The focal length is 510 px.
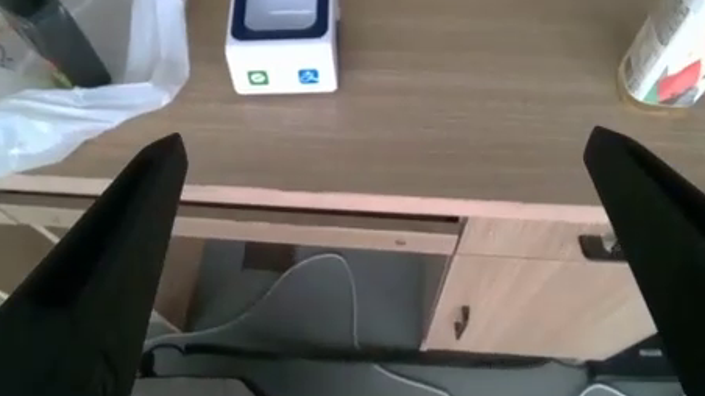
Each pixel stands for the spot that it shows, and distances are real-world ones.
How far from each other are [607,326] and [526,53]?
473 millimetres

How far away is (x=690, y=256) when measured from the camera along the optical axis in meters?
0.09

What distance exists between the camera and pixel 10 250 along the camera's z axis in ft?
3.08

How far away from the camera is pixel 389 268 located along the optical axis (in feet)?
3.71

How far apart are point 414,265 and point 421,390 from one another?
0.26 meters

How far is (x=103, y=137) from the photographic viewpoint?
456mm

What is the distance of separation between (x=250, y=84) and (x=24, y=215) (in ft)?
1.05

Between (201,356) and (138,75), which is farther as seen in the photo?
(201,356)

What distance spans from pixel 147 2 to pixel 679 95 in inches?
18.96

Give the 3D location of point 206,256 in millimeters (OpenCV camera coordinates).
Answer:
(-333, 133, 1169)

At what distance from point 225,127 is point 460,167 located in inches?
8.38

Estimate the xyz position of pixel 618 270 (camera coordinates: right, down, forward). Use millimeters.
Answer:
(293, 80, 570)

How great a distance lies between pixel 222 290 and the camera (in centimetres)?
112.6

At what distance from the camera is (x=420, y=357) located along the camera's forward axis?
1066mm

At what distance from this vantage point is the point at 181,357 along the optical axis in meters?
1.06

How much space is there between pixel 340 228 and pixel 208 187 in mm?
141

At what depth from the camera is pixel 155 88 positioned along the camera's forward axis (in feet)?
1.36

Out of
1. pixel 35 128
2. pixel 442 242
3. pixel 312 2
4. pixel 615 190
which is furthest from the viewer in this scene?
pixel 442 242

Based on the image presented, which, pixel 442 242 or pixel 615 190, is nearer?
pixel 615 190

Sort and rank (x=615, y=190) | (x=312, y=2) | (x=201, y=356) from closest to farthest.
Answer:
(x=615, y=190)
(x=312, y=2)
(x=201, y=356)

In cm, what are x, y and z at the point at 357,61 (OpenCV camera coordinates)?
(0.5, -13.4, 49.7)

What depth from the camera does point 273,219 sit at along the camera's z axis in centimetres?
50.7

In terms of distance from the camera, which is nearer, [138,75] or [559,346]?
[138,75]
